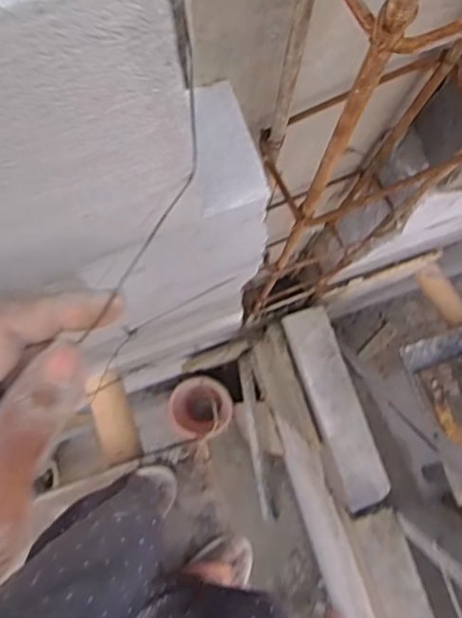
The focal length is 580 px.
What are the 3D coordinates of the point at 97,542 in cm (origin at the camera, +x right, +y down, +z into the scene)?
(-14.1, 24.2, 67.1)

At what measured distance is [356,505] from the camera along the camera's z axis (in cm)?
109.7

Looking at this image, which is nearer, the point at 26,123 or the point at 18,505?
the point at 26,123

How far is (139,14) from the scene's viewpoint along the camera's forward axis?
0.115 meters

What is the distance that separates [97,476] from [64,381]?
104.9cm

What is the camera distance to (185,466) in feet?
3.868

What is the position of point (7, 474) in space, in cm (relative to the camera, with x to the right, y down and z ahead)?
(-7.6, 5.4, 21.1)

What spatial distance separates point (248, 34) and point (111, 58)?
169mm

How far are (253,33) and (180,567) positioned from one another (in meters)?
1.075

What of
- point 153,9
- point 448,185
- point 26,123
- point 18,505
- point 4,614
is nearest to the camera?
point 153,9

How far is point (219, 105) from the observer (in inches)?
11.89

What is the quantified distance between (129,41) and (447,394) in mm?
1150

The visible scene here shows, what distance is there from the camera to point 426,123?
0.474 meters

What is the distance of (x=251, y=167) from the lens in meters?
0.301

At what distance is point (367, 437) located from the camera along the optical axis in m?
1.087

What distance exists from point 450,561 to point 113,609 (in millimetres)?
437

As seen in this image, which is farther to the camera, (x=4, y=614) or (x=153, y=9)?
(x=4, y=614)

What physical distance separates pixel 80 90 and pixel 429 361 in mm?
1169

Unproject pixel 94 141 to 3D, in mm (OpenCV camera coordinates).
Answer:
(-40, -50, 166)

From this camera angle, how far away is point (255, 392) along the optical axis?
2.542 meters

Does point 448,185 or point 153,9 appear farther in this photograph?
point 448,185

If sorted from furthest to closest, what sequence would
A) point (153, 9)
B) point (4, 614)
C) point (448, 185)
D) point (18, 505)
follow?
point (4, 614) → point (448, 185) → point (18, 505) → point (153, 9)

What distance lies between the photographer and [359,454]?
1083mm
